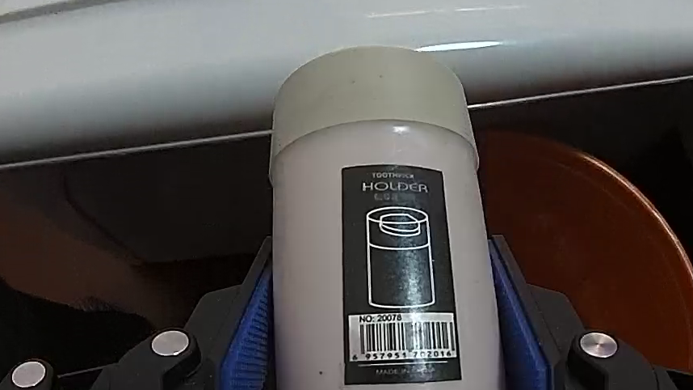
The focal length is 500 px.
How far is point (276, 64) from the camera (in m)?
0.181
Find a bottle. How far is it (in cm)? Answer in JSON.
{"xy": [385, 297], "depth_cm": 8.0}
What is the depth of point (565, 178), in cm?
28.7
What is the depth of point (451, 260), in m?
0.086
